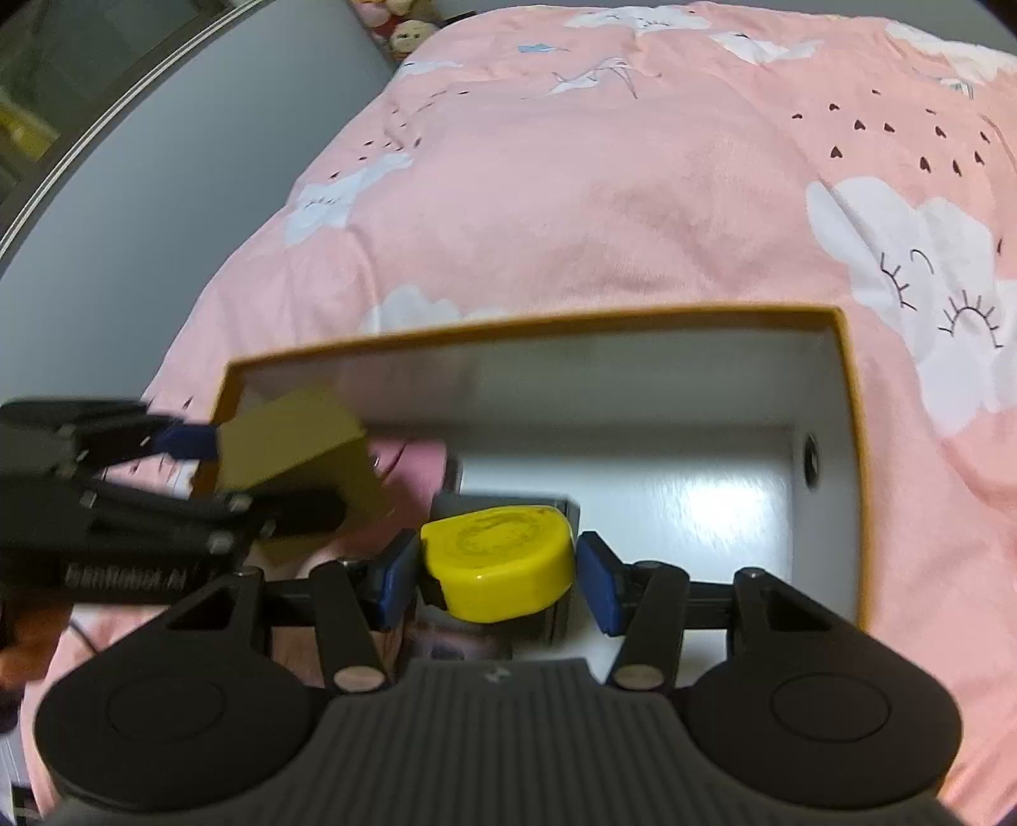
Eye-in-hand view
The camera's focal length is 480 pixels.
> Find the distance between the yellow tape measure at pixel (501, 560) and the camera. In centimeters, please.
12.0 cm or so.
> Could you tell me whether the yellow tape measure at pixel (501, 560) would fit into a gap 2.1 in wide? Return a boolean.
True
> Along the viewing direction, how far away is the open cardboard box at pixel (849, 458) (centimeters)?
About 12.3 cm.
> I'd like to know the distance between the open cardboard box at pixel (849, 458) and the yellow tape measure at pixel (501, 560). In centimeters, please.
The distance is about 11.5 cm.
